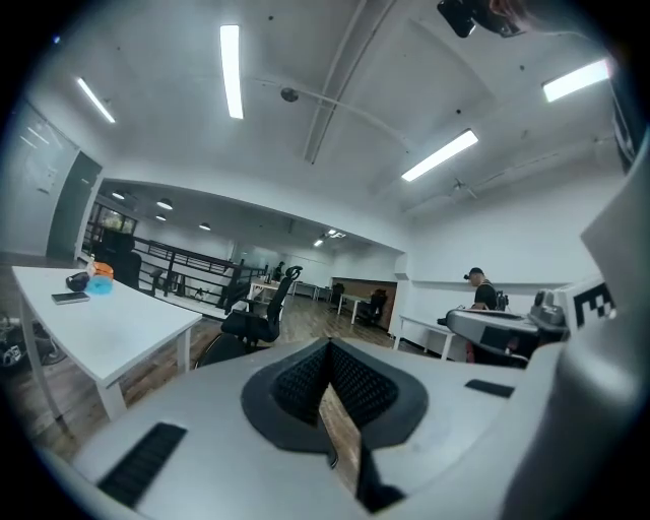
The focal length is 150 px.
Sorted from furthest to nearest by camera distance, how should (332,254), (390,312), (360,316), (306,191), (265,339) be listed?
(332,254)
(360,316)
(390,312)
(306,191)
(265,339)

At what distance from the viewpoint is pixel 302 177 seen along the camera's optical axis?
9.678 ft

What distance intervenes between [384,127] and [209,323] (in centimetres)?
408.6

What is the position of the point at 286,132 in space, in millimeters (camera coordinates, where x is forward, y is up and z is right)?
(2389, 2490, -783)

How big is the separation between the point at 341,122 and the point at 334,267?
447.0 centimetres

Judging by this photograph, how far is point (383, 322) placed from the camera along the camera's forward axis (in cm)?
402.3

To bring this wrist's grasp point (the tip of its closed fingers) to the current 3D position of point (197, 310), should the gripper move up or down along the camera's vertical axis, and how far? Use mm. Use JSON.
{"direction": "down", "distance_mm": 815}

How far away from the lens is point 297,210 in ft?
9.49

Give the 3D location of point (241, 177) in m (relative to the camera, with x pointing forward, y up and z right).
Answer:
(2.576, 1.673, -1.706)

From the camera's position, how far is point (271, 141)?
2.69 metres

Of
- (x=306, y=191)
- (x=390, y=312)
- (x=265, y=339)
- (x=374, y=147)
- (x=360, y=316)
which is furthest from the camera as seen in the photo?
(x=360, y=316)

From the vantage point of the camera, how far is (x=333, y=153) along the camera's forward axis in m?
2.74

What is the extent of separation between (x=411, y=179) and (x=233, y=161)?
3392 mm

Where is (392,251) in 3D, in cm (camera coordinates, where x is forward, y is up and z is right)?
(392.5, 27.8, 173.6)

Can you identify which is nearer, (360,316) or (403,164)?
(403,164)

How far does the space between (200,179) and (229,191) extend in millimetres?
723

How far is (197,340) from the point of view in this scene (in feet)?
4.74

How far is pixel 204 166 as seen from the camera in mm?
2336

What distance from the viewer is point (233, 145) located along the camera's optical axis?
8.197 ft

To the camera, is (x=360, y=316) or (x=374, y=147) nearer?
(x=374, y=147)

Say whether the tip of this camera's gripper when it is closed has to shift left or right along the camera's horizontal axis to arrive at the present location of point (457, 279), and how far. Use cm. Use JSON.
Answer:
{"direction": "right", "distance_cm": 248.2}

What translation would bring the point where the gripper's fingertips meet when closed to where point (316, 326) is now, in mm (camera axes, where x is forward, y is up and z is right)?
(3285, -1452, -269)

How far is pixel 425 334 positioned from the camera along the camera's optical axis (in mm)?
2831

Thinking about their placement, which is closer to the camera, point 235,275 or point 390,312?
point 235,275

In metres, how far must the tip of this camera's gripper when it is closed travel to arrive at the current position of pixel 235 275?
3.02

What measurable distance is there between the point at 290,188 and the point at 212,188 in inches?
61.49

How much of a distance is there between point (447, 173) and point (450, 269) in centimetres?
184.9
